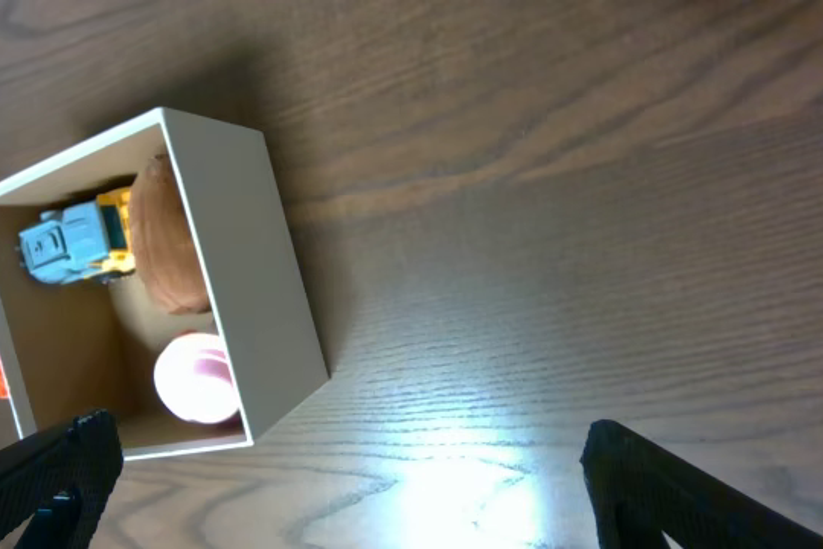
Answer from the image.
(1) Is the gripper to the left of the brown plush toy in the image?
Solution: nope
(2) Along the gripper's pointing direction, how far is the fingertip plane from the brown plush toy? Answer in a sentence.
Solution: I'd say 19.4 centimeters.
